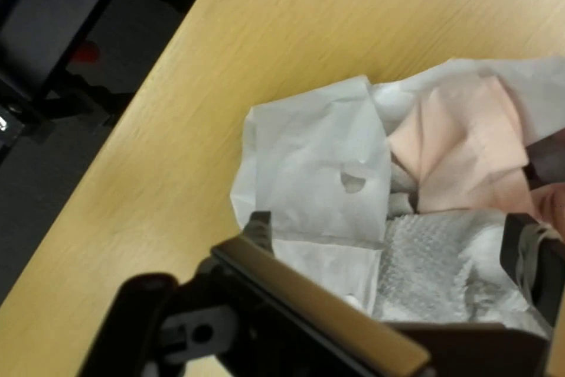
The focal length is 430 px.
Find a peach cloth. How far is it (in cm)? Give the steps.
Location: (456, 141)
Edges: (445, 84), (469, 208)
Size in pixels = √((469 - 445)² + (208 - 84)²) = 126 px
Real size ≈ 7.0 cm
Distance = focal length × real size / size in pixels = 430 × 7.0 / 126 = 23.9 cm
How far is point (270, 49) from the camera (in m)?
0.295
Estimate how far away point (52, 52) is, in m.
0.297
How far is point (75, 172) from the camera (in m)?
1.348
